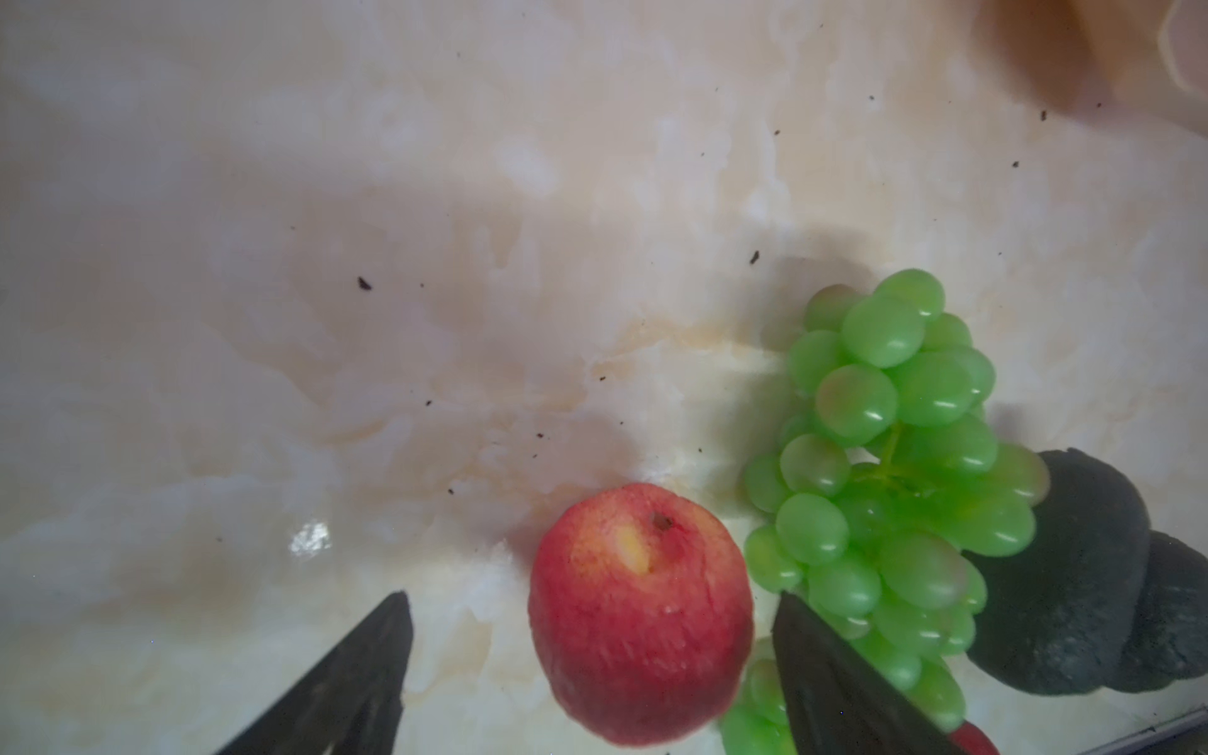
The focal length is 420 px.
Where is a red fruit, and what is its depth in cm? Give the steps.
Pixel: (639, 599)
Edge pixels: (533, 637), (749, 591)
Apparent span = √((749 - 533)² + (637 - 591)²) = 221 px
Physical span ≈ 5.3 cm
Distance = focal length · physical span / apparent span = 420 · 5.3 / 221 = 10.1 cm
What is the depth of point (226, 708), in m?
0.111
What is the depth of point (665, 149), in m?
0.129
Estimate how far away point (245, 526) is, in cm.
10.7
